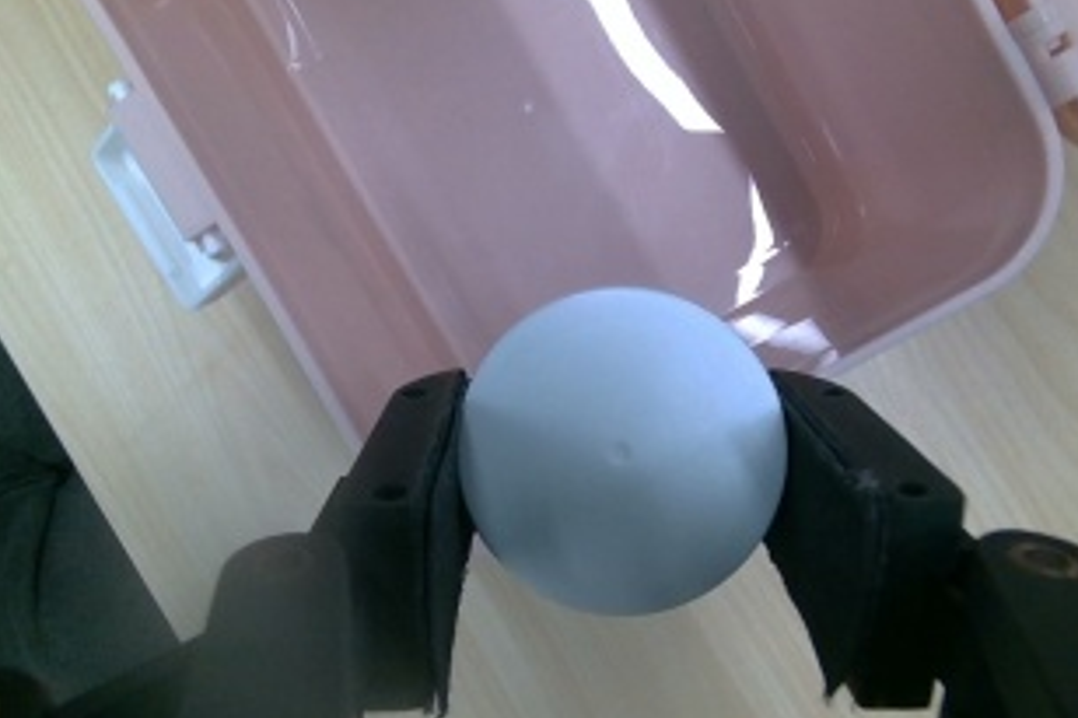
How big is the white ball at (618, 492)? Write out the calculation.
True size ≈ 3.9 cm
Edge pixels: (605, 609), (641, 292)
Size in pixels = √((641 - 605)² + (609 - 292)²) = 319 px
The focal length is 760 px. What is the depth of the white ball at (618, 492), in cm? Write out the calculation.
Depth = focal length × true size / size in pixels = 760 × 3.9 / 319 = 9.3 cm
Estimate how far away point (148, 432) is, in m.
0.298
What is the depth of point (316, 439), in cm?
29.7
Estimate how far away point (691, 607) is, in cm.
30.1
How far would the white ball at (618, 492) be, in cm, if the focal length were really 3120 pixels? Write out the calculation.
Depth = focal length × true size / size in pixels = 3120 × 3.9 / 319 = 38.1 cm
